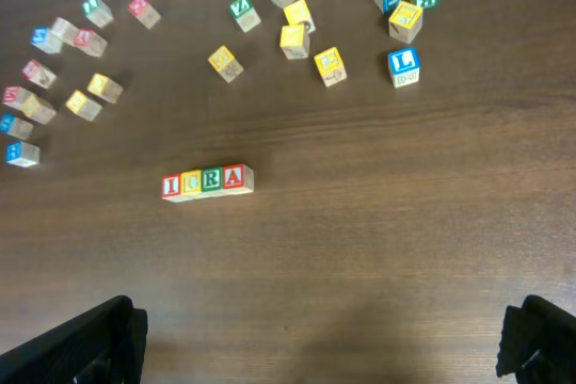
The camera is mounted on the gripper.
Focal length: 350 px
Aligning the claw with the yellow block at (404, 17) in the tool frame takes 5 inches to the right and 4 inches up.
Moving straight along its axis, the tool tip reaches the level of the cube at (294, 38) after 17 inches.
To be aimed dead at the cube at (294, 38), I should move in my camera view up.
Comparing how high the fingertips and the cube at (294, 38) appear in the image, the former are lower.
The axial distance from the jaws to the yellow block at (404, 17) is 16 inches.
